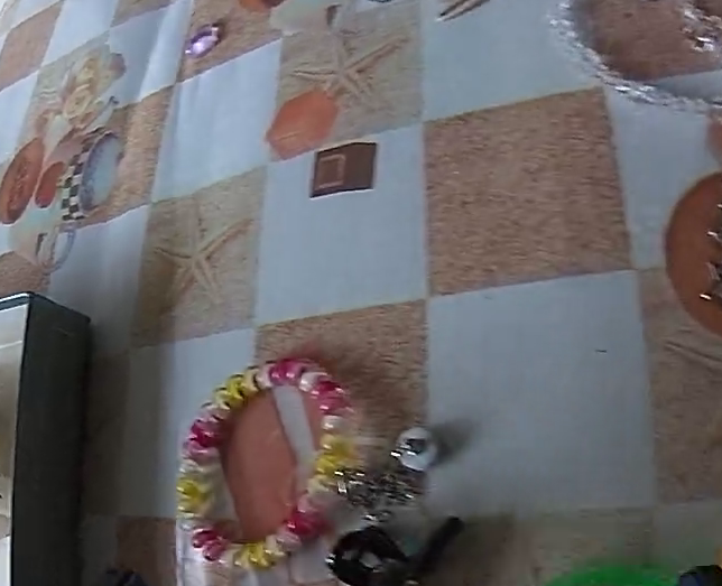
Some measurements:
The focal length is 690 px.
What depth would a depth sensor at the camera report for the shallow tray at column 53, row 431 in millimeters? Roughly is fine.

253 mm

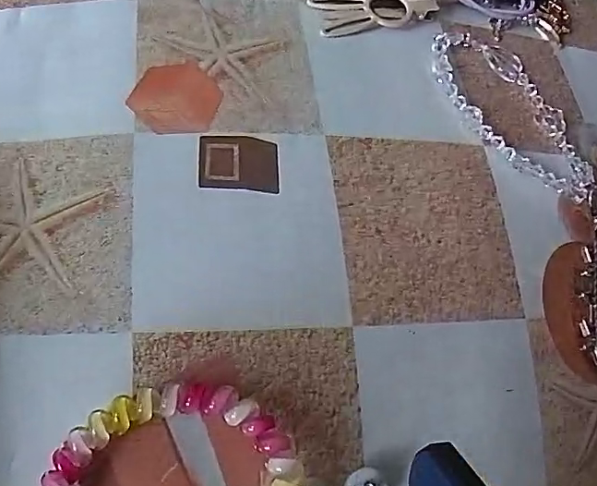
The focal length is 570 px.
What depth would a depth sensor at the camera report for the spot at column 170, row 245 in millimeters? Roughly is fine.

165 mm

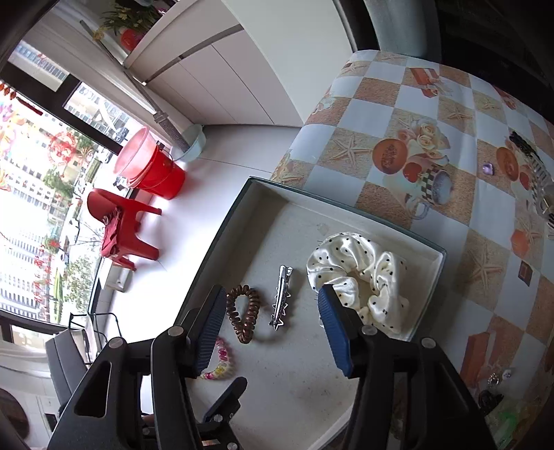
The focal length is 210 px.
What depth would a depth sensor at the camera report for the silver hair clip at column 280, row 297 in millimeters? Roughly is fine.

200 mm

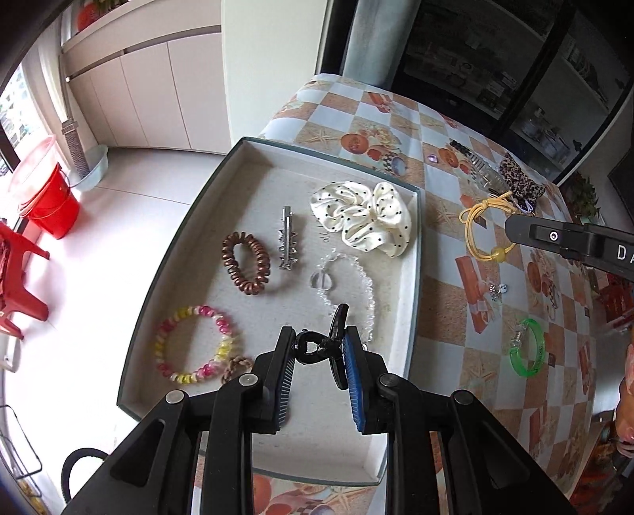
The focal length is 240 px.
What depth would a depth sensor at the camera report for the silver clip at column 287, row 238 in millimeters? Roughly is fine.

222 mm

